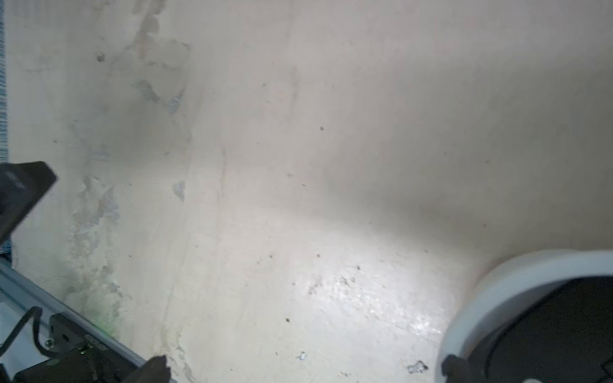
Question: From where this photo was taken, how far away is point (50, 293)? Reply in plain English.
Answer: Around 389 millimetres.

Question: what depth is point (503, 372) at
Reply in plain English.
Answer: Its depth is about 118 millimetres.

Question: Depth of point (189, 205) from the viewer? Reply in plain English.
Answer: Approximately 257 millimetres.

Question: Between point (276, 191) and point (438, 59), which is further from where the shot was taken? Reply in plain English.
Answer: It's point (276, 191).

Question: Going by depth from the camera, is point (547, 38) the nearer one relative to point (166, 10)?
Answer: yes

